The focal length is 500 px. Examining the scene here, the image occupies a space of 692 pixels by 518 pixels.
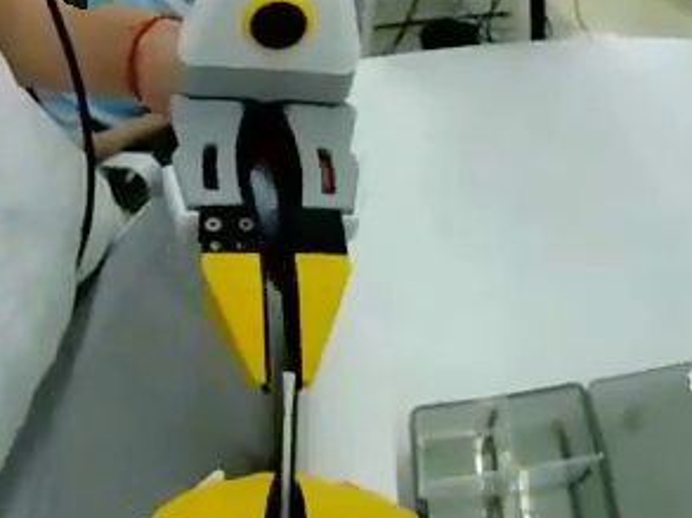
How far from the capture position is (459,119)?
606 millimetres

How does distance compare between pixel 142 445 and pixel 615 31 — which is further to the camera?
pixel 615 31

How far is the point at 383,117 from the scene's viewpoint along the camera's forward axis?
2.080 ft

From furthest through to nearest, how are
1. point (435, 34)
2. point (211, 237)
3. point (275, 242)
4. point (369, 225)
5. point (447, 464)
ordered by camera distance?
point (435, 34), point (369, 225), point (447, 464), point (275, 242), point (211, 237)

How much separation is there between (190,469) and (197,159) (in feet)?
0.673

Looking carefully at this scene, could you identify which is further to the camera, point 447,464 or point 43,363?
point 447,464

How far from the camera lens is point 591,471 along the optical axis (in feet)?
0.874

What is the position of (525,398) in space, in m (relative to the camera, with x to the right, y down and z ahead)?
(0.115, 0.087, 0.294)

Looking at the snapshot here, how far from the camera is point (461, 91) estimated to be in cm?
65.8

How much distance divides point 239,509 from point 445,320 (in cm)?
32.8

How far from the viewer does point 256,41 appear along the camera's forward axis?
0.602 ft

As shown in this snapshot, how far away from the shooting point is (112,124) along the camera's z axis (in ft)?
3.515

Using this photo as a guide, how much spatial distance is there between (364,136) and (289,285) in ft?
1.501

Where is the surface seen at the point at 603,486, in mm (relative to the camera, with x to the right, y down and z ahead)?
(159, 134, 251)

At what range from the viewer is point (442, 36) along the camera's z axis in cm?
204.7

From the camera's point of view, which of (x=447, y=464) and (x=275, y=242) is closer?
(x=275, y=242)

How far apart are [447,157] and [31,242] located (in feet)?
1.482

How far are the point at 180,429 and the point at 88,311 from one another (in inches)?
3.80

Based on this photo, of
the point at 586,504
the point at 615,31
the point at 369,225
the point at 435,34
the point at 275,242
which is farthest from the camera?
the point at 615,31

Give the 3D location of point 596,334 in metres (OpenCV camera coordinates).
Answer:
(0.203, 0.060, 0.364)

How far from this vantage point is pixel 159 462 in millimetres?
273

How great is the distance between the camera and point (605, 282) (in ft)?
1.305

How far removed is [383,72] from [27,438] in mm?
683
